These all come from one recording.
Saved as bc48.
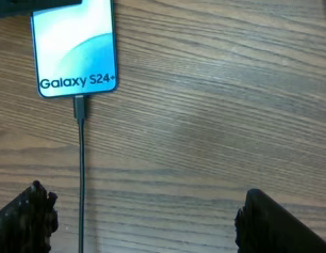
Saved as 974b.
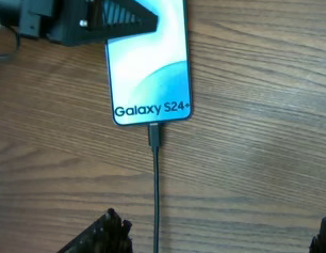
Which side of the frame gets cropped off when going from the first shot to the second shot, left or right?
right
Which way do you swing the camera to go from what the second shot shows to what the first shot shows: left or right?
right
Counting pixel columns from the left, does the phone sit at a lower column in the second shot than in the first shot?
no
